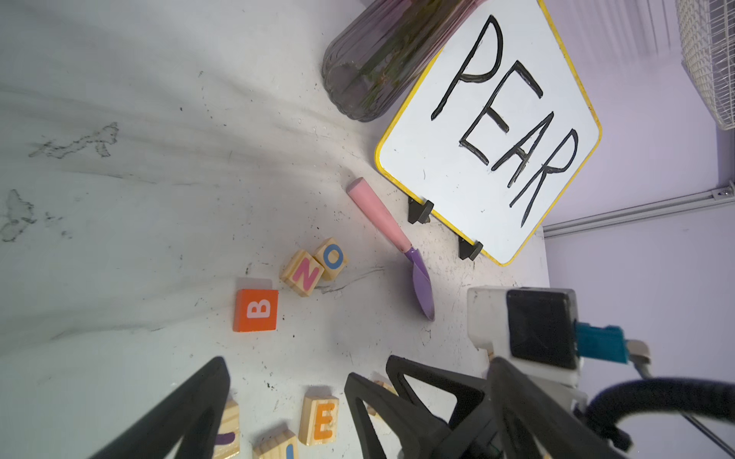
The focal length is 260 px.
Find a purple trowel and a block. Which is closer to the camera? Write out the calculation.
Purple trowel: at (361, 192), depth ≈ 29.9 cm
Block: at (302, 273), depth ≈ 23.6 cm
Depths: 23.6 < 29.9
Answer: block
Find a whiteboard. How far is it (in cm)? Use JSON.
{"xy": [501, 94], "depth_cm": 35.6}
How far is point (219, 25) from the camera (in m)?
0.25
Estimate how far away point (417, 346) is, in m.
0.33
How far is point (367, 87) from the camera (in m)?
0.31
